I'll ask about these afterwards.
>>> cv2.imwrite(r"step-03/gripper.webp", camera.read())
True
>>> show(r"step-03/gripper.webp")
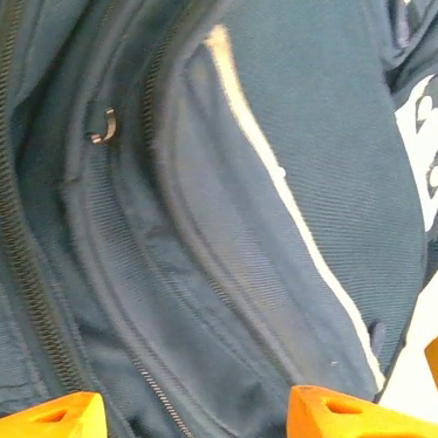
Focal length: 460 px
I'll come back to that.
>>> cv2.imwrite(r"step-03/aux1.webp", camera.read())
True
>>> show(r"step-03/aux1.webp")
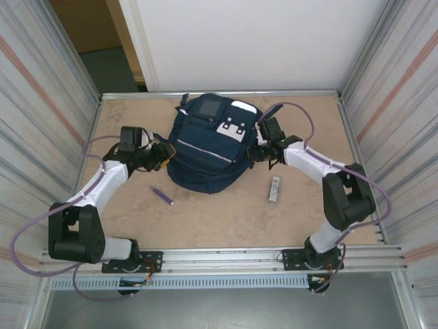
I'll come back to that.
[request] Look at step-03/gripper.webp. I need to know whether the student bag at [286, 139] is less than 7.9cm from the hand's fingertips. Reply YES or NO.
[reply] NO
